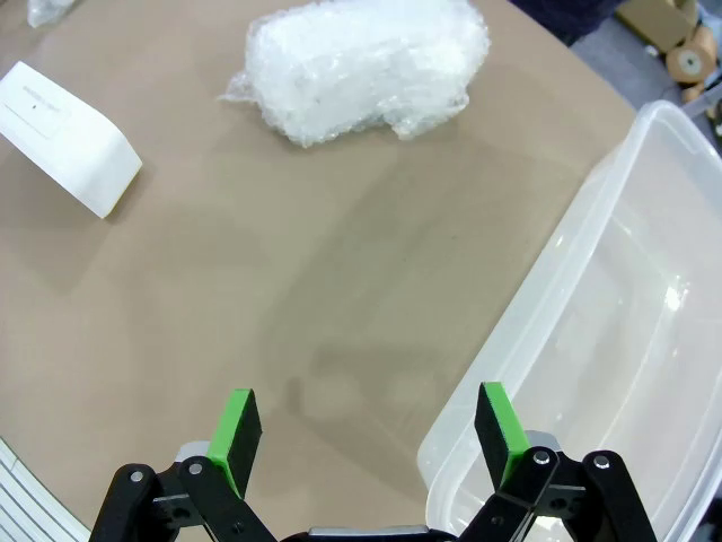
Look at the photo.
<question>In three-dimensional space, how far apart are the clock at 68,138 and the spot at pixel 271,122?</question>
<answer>5.0 inches.</answer>
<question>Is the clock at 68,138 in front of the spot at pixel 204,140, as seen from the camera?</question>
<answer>Yes.</answer>
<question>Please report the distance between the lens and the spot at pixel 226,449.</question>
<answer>4.0 inches.</answer>
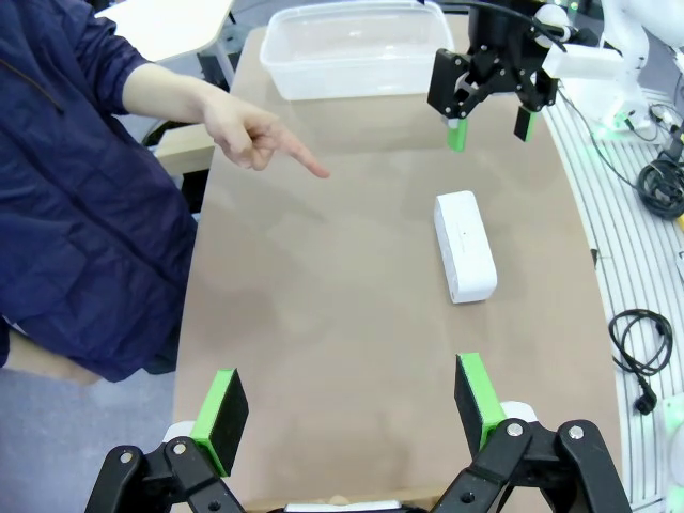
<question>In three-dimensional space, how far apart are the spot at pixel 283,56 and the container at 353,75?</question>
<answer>6.8 inches.</answer>
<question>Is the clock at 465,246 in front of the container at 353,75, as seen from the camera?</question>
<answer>Yes.</answer>
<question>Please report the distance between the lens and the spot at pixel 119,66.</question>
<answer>16.9 inches.</answer>
